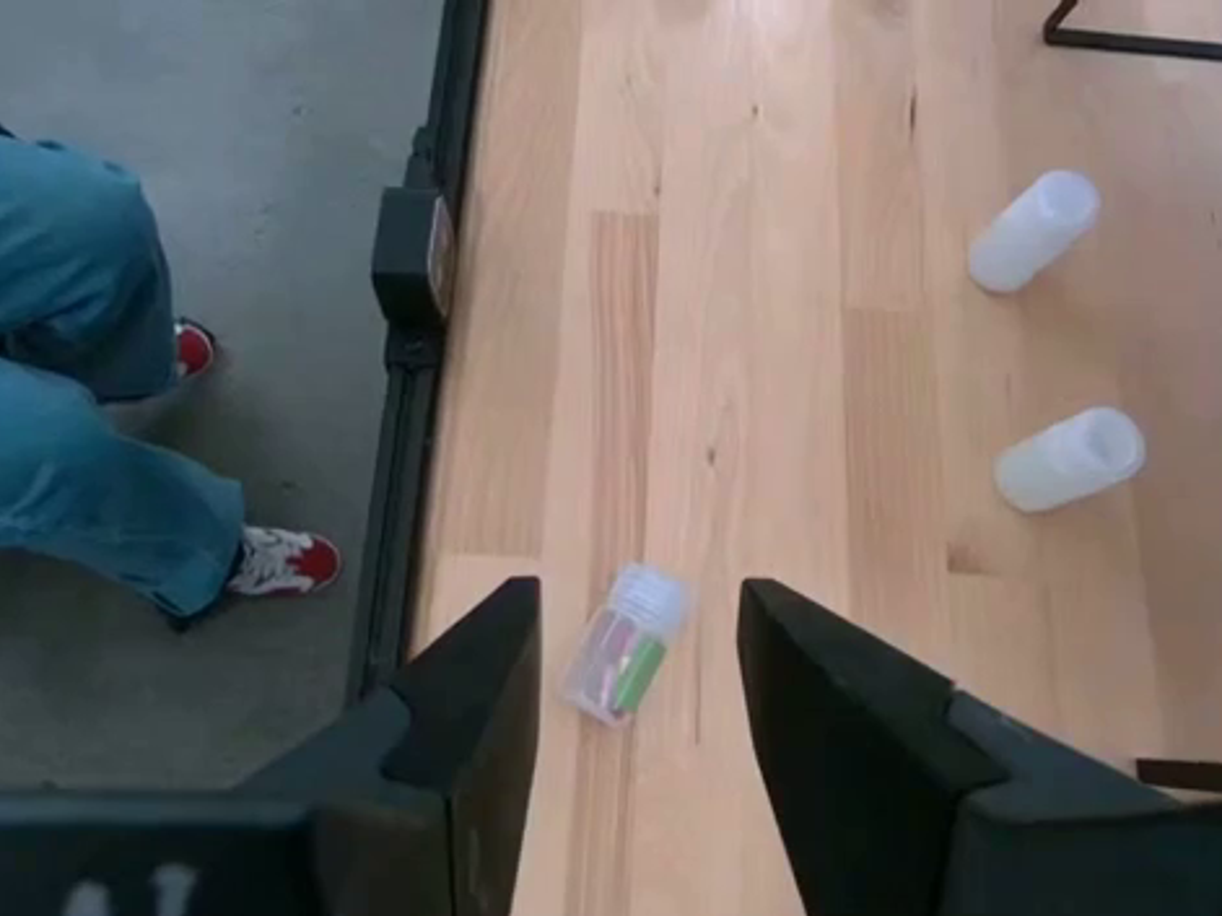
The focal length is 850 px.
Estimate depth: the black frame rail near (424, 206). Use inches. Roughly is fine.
14 inches, roughly.
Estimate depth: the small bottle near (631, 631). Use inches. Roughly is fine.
13 inches, roughly.
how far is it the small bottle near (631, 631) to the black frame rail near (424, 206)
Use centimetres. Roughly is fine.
Looks like 20 centimetres.
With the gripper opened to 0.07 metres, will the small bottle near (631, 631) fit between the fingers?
Yep
